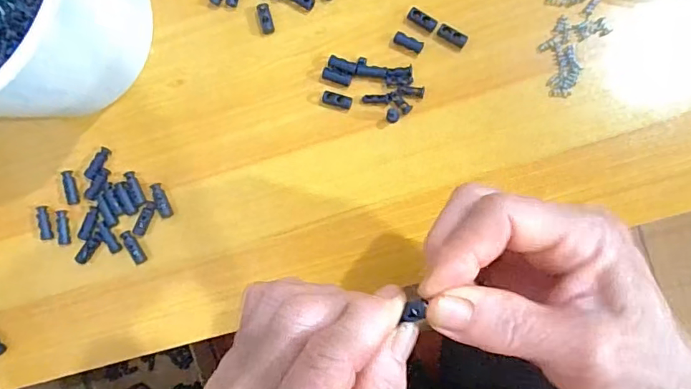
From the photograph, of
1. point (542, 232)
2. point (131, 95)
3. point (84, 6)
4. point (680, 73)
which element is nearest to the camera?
point (542, 232)

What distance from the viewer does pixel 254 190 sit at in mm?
319

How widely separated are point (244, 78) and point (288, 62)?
0.031m

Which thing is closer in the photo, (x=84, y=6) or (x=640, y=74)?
(x=84, y=6)

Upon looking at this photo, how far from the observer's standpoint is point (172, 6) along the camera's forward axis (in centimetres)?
32.8

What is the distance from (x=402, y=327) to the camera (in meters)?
0.194

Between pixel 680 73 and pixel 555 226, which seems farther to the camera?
pixel 680 73

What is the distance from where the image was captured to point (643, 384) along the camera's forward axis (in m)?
0.178

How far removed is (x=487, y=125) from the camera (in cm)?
29.8

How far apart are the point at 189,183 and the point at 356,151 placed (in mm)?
114

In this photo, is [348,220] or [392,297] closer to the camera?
[392,297]

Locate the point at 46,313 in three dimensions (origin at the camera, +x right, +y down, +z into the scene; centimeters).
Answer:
(-20.7, 8.2, 33.8)

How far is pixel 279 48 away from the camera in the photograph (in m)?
0.318

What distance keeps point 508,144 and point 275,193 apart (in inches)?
5.81

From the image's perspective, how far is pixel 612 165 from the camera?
0.288 metres

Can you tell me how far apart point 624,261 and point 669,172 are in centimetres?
13.3

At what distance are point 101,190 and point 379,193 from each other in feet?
0.617

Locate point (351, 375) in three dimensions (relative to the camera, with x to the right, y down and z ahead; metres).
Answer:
(0.002, 0.062, 0.168)

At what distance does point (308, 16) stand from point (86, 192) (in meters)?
0.191

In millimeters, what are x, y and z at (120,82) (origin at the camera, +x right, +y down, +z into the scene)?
(-146, -73, 315)

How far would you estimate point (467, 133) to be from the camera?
0.300 meters

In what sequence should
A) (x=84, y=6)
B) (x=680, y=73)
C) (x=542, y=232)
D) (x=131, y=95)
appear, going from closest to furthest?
(x=542, y=232), (x=84, y=6), (x=680, y=73), (x=131, y=95)

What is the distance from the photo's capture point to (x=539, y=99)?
0.962 feet
